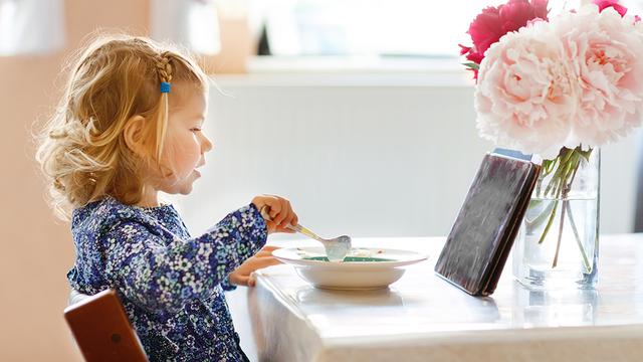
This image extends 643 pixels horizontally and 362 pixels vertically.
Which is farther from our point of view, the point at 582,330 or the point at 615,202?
the point at 615,202

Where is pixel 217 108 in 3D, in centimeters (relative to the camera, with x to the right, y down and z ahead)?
(-32, -22, 279)

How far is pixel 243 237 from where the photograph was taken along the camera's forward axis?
1231mm

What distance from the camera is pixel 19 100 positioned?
8.91 feet

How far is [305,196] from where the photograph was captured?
2.89 metres

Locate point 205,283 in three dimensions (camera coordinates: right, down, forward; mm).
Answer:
(-150, 132, 1180)

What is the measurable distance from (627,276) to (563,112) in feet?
1.21

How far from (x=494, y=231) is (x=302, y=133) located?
1712 mm

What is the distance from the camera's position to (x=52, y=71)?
8.91ft

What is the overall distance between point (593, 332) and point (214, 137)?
1939mm

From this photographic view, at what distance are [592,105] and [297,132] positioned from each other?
1.79 metres

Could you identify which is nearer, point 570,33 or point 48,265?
point 570,33

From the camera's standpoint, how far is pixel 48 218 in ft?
9.07

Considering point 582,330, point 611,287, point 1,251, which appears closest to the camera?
point 582,330

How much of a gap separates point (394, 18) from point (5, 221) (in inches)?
59.5

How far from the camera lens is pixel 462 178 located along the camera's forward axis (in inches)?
117

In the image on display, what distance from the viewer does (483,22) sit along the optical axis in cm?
122

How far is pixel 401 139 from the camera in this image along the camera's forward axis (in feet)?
9.61

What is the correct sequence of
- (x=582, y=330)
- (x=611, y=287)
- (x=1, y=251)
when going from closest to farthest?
1. (x=582, y=330)
2. (x=611, y=287)
3. (x=1, y=251)

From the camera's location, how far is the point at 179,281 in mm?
1156

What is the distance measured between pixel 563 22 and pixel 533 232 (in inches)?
11.0

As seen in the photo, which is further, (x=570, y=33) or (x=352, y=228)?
(x=352, y=228)

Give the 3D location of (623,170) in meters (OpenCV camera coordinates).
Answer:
(1.04, -0.04, 3.13)
